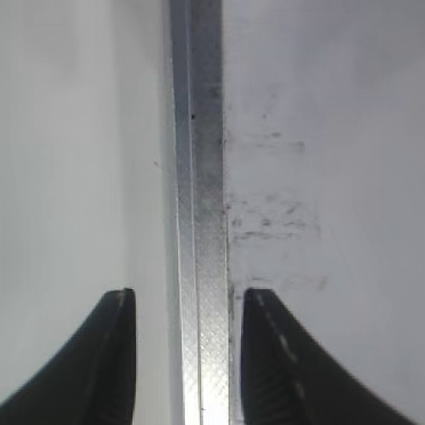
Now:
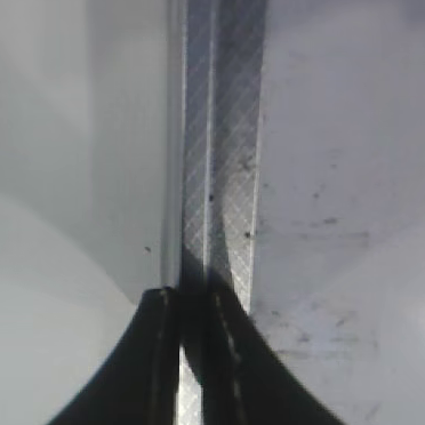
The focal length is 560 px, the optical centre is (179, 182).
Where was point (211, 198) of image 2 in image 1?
[193, 117]
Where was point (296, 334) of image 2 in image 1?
[260, 219]
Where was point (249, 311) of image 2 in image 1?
[226, 201]
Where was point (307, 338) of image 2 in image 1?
[268, 223]
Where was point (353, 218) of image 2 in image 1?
[292, 132]
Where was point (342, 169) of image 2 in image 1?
[280, 97]
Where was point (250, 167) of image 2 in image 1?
[218, 95]
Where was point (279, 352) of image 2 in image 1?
[249, 233]
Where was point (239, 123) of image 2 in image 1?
[208, 66]
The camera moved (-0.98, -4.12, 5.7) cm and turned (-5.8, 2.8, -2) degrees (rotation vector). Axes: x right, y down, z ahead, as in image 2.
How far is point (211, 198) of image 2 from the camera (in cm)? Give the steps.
In image 1: (193, 117)
Lens distortion: small
Corrected for the turn = (193, 117) rotated by (5.8, -2.8, 2) degrees = (169, 59)
Parallax in y = 59 − 198 = -139 px
Pixels from centre = 59 − 182 = -123 px
Depth = (focal length × move down − pixels from centre × move ahead) / parallax = (560 × (-4.12) − (-123) × 5.7) / (-139) = (-2307.2 − (-701.1)) / (-139) = -1606.1 / (-139) = 11.6 cm
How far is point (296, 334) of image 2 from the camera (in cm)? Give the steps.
In image 1: (260, 219)
Lens distortion: small
Corrected for the turn = (260, 219) rotated by (5.8, -2.8, 2) degrees = (232, 165)
Parallax in y = 165 − 334 = -169 px
Pixels from centre = 165 − 182 = -17 px
Depth = (focal length × move down − pixels from centre × move ahead) / parallax = (560 × (-4.12) − (-17) × 5.7) / (-169) = (-2307.2 − (-96.9)) / (-169) = -2210.3 / (-169) = 13.1 cm
